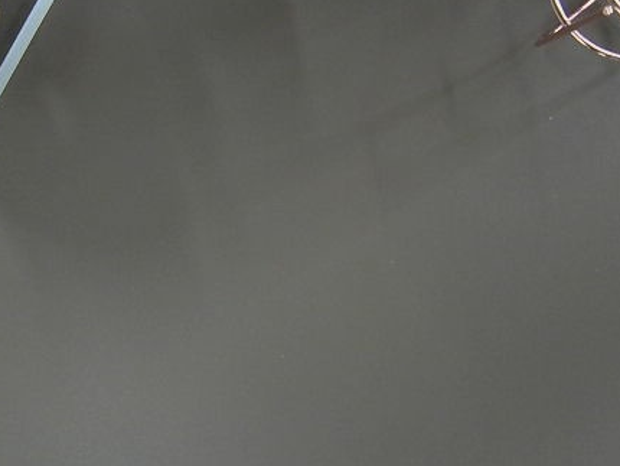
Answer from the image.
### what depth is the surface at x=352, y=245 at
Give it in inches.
15.4 inches

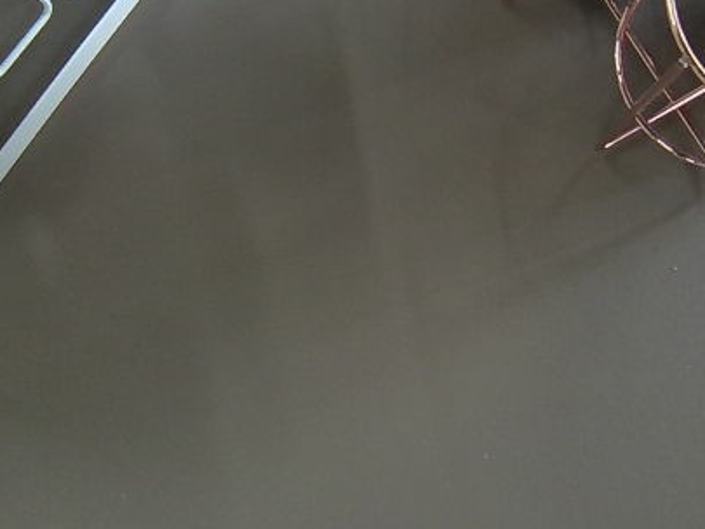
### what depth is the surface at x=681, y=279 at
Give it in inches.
14.0 inches

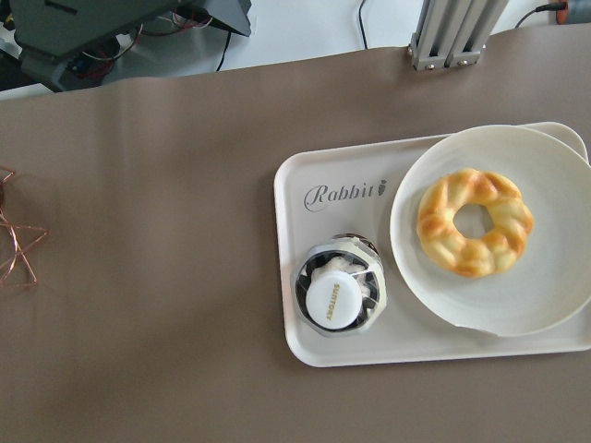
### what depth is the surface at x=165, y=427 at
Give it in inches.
17.1 inches

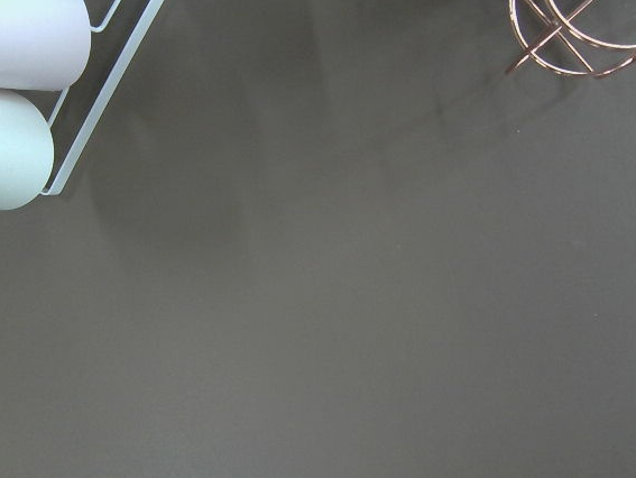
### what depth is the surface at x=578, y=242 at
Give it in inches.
14.8 inches

